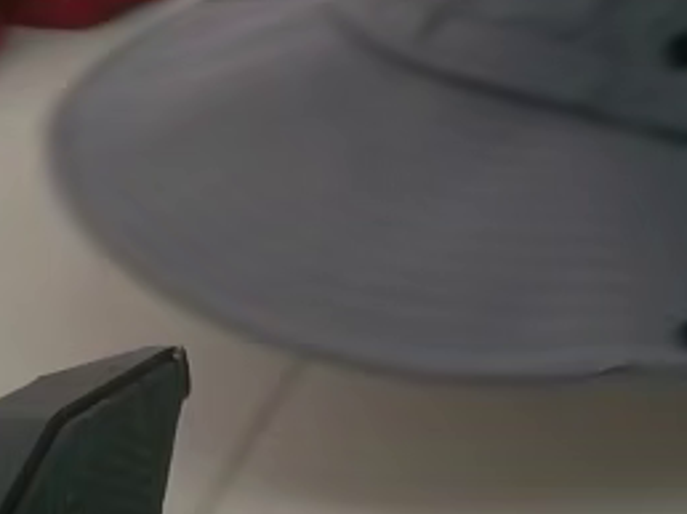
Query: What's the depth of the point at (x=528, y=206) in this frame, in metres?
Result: approx. 0.236 m
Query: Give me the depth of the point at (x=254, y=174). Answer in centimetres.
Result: approx. 26.0 cm
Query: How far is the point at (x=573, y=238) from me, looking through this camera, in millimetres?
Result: approx. 227 mm
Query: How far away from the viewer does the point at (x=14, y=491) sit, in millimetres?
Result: approx. 69 mm
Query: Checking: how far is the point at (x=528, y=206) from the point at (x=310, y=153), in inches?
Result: approx. 2.3 in
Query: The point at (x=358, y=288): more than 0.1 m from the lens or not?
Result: yes
